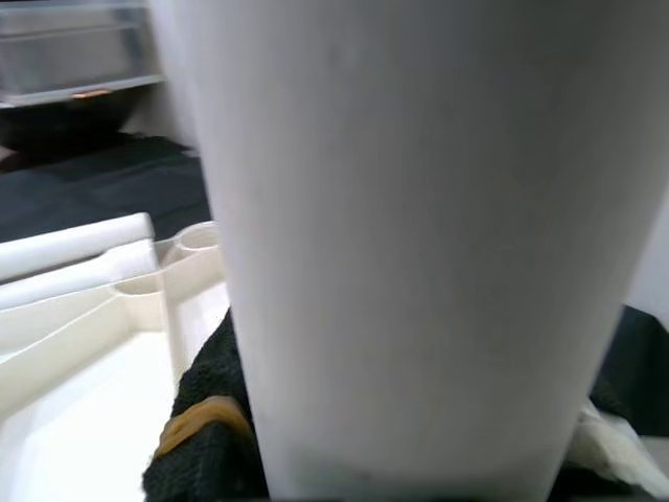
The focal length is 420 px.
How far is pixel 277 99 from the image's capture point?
0.044m

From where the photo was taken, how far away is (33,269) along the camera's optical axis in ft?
0.976

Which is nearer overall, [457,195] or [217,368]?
[457,195]

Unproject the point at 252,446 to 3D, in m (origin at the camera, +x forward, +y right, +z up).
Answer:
(0.063, -0.012, -0.030)

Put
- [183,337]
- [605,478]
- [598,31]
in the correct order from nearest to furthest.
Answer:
[598,31] < [605,478] < [183,337]

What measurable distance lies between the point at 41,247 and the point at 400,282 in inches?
13.26

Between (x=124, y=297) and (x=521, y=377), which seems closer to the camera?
(x=521, y=377)

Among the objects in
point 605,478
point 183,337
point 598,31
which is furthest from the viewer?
point 183,337

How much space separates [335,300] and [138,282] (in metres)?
0.272

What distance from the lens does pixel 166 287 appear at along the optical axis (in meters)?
0.292

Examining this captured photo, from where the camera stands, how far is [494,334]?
0.168 feet

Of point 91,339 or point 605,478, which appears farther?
point 91,339

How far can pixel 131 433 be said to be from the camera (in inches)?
8.40

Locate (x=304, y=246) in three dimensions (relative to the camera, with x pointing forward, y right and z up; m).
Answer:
(0.050, -0.003, 0.000)

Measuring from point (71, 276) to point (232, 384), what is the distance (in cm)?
28.1

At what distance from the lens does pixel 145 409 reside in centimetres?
22.5

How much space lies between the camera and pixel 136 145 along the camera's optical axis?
2.537ft

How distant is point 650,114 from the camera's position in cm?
4.2

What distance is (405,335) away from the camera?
0.170ft

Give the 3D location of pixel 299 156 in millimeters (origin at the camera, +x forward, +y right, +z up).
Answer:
(46, -3, 10)

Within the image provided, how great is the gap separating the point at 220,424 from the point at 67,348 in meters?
0.249
